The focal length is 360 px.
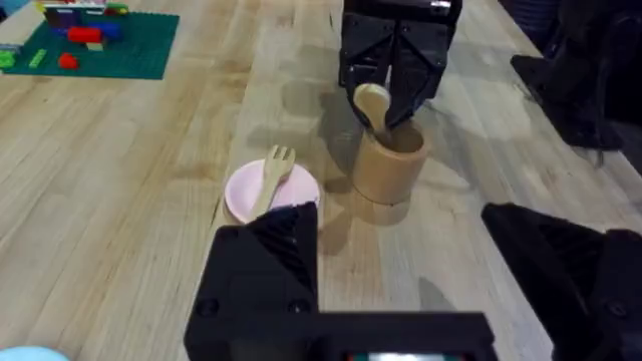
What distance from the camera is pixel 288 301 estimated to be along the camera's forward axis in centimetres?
10.5

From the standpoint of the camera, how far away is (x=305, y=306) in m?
0.10

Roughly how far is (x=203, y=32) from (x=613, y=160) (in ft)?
1.77

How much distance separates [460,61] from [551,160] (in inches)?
8.34

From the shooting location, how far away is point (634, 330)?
9.8 cm

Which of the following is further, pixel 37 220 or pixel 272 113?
pixel 272 113

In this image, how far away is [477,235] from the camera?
32.2cm

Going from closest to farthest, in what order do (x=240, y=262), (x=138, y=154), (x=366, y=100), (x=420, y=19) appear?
(x=240, y=262) < (x=366, y=100) < (x=420, y=19) < (x=138, y=154)

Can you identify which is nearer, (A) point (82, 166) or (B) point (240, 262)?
(B) point (240, 262)

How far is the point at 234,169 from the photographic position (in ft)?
1.11

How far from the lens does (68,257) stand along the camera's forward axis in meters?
0.26

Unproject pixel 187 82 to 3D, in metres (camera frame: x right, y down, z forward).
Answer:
(-0.151, -0.117, 0.420)

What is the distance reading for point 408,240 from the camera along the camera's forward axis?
1.014 ft

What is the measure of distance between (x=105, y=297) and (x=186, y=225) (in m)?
0.07

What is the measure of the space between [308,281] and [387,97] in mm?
168

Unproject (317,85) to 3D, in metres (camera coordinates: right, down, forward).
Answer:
(-0.001, -0.122, 0.451)

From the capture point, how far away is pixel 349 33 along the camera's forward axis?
0.31m

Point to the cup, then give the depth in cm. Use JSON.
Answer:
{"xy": [387, 164], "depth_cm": 30.1}
